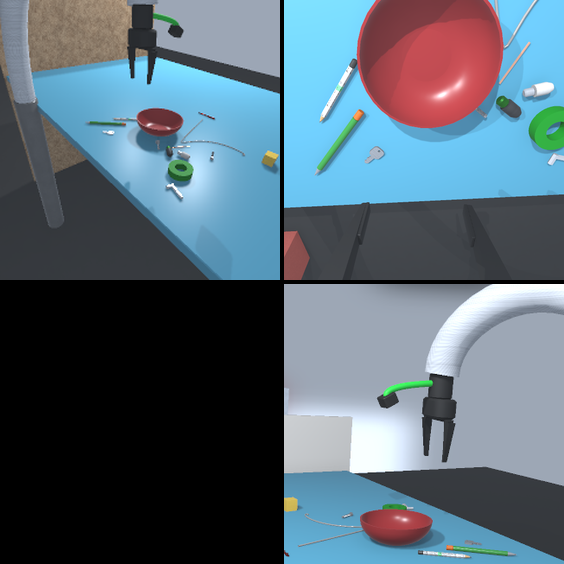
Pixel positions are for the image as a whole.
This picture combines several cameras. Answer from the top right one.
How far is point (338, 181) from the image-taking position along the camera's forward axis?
379 millimetres

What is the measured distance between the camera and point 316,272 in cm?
182.6

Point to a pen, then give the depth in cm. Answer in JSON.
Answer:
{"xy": [340, 140], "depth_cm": 32.7}

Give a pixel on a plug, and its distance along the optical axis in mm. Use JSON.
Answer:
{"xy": [508, 106], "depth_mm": 310}

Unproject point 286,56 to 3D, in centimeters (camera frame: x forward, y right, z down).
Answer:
(27.2, -17.8, -10.8)

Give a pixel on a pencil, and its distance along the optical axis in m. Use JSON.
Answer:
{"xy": [338, 88], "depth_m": 0.290}

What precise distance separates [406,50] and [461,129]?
0.475 feet

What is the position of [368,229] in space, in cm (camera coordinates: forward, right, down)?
(160.0, -41.4, 67.4)

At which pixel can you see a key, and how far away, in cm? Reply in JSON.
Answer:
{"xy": [375, 154], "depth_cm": 35.1}

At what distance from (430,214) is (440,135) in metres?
1.33

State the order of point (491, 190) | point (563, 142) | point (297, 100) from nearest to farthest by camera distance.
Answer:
point (297, 100), point (563, 142), point (491, 190)

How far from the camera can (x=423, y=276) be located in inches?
76.97

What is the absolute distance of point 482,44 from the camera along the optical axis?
26.3 centimetres

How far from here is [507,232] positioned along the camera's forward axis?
1.72 metres

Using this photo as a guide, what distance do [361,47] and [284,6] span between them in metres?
0.11

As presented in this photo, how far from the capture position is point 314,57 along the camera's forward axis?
275mm

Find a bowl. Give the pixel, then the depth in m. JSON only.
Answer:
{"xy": [430, 58], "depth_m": 0.283}

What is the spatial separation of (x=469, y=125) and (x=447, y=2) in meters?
0.17

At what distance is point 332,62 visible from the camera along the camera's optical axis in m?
0.28

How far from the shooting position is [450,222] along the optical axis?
5.288 feet

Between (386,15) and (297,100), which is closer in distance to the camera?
(386,15)

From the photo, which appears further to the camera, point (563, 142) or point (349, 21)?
point (563, 142)
